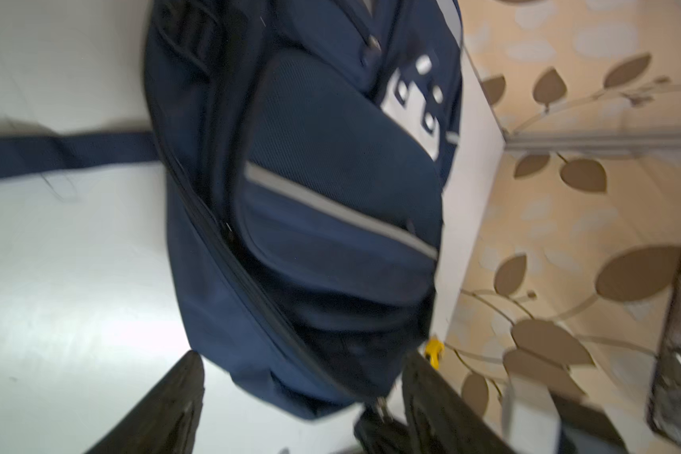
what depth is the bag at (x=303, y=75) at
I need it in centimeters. about 19.4 cm
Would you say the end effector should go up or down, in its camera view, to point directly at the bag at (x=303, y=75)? up
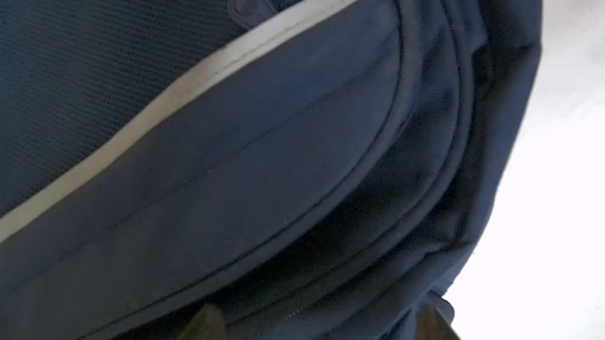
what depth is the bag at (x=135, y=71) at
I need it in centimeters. about 13.2 cm
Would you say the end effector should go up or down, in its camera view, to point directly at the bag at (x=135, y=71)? up
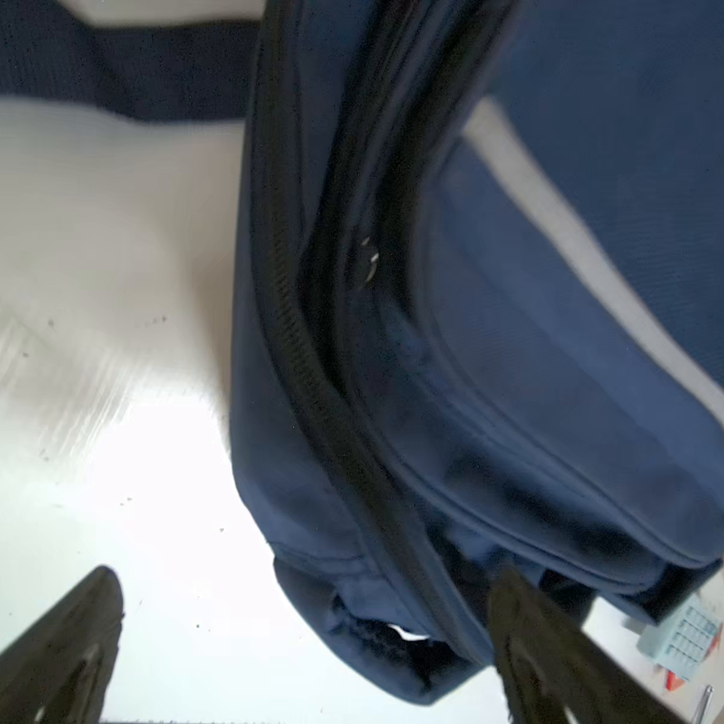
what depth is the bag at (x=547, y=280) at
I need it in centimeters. about 11.4 cm
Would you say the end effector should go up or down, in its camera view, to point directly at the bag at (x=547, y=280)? up
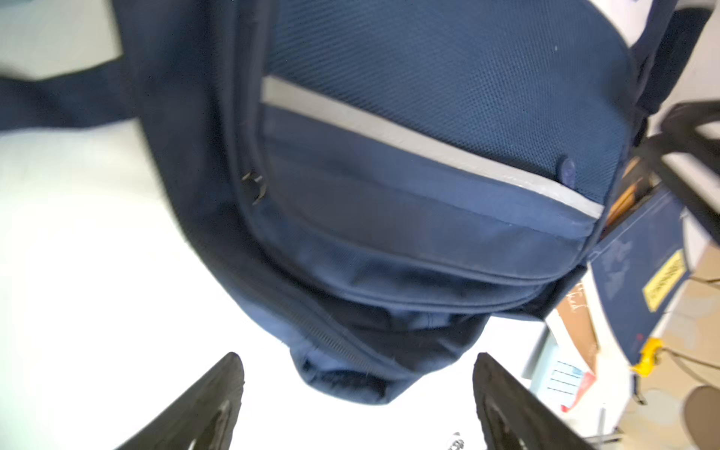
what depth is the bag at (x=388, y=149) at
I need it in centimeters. about 12.2 cm
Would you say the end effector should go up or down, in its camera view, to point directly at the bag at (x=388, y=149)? up
